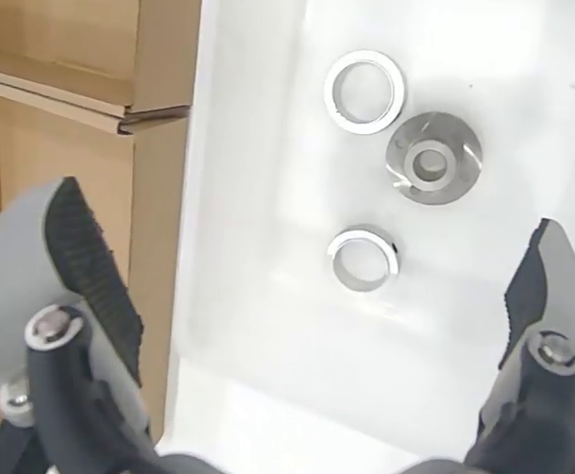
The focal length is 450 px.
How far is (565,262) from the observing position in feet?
0.320

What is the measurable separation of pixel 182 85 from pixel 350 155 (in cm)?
12.3

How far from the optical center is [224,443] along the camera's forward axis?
16.78 inches

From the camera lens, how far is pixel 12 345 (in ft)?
0.264

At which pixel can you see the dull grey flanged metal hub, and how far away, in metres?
(435, 159), 0.253 metres

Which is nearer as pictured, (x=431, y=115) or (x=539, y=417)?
(x=539, y=417)

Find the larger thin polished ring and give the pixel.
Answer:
(364, 89)

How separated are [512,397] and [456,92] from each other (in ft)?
0.704

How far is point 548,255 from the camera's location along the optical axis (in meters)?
0.100

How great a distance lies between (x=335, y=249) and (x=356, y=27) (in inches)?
5.53

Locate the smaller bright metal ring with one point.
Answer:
(364, 259)

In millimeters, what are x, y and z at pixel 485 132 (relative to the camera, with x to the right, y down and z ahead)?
(115, -60, 252)

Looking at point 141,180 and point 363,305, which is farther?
point 363,305

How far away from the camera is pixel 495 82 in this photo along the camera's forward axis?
241 millimetres

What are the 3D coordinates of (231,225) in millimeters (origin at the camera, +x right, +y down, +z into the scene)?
(-41, -9, 342)

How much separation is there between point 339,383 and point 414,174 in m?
0.182

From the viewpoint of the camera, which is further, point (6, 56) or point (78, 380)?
point (6, 56)

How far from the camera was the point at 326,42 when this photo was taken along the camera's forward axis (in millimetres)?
270

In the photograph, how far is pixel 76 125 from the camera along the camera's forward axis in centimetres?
36.5

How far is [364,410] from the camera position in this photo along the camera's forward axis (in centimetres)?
35.4
